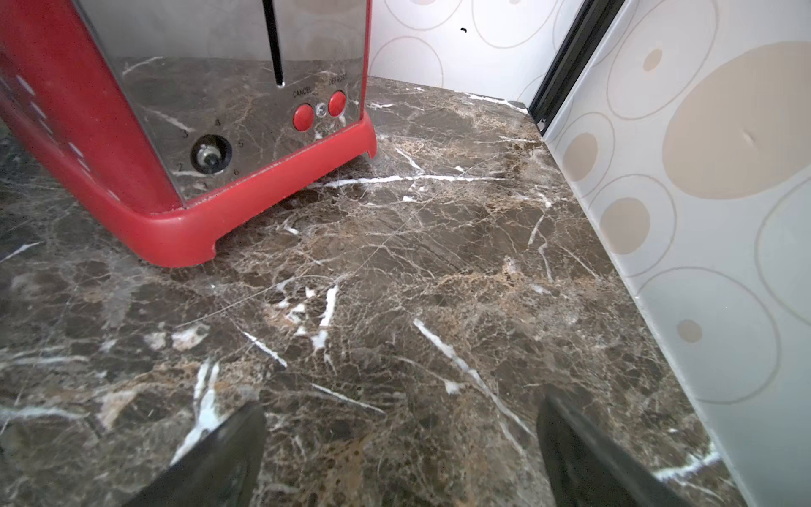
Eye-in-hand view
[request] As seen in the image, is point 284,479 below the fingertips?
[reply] Yes.
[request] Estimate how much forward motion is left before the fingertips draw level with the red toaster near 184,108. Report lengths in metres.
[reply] Approximately 0.067 m.
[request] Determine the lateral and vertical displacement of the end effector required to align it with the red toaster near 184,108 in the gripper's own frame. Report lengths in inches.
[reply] Shift 3.7 in to the left and 3.4 in up.
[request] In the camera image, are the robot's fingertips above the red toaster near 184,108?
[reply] No.
